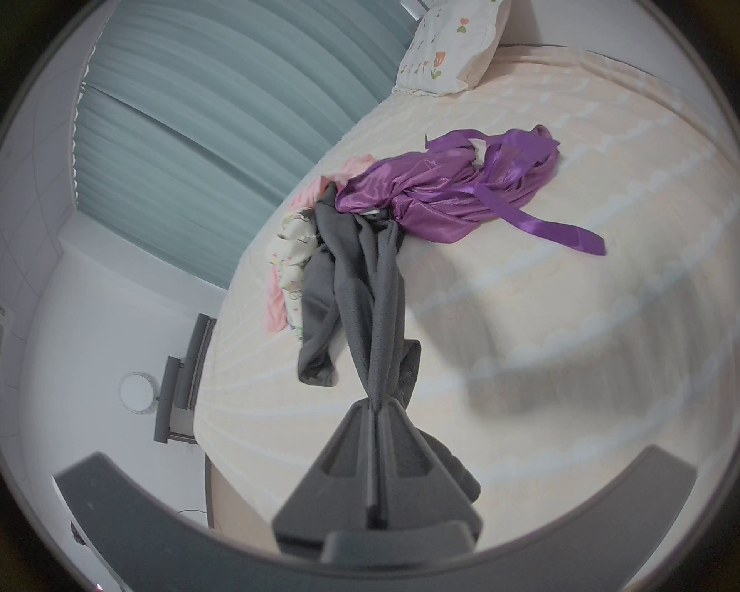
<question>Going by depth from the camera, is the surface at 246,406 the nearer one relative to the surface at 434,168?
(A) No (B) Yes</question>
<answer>A</answer>
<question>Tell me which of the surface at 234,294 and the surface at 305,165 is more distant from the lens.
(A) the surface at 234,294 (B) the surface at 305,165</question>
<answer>B</answer>
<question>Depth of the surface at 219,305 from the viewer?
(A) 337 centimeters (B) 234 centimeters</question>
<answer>B</answer>
